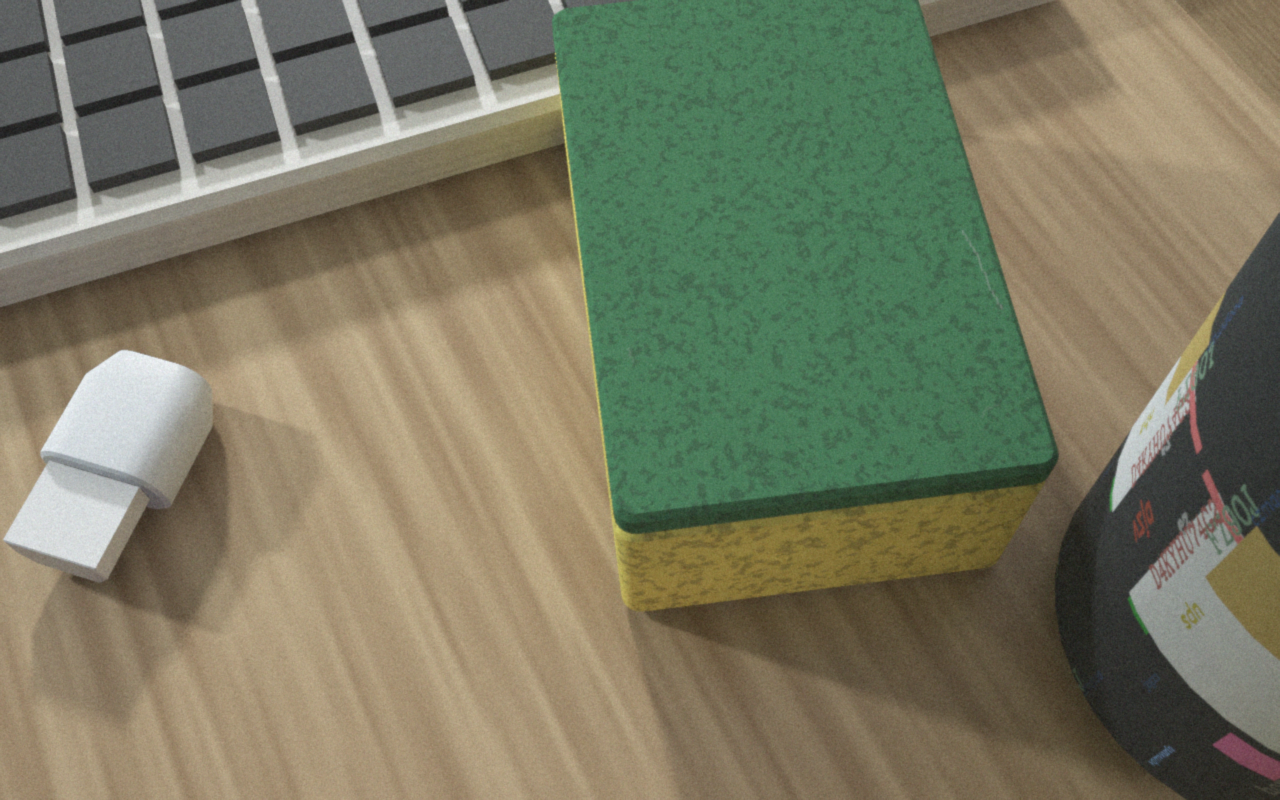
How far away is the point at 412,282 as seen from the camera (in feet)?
0.803

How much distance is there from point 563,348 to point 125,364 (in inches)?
2.97

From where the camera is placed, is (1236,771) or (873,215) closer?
(1236,771)

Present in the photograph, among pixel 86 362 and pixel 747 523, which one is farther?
pixel 86 362

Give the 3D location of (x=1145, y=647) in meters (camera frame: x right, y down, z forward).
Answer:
(0.068, 0.033, 0.174)

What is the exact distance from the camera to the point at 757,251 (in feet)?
0.651

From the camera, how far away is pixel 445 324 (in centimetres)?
24.0

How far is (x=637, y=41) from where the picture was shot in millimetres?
219

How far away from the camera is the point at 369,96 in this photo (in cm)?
24.4

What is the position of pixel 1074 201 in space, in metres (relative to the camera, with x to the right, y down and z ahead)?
(0.083, -0.038, 0.250)

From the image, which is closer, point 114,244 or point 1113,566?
point 1113,566

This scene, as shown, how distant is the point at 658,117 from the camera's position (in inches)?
8.32

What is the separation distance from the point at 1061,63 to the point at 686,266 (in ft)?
0.381

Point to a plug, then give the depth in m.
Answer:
(112, 462), 0.213 m

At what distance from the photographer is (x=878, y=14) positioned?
22.1 centimetres

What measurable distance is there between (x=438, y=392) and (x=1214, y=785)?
0.139m

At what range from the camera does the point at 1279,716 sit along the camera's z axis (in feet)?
0.515

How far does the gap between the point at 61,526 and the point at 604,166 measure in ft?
0.345
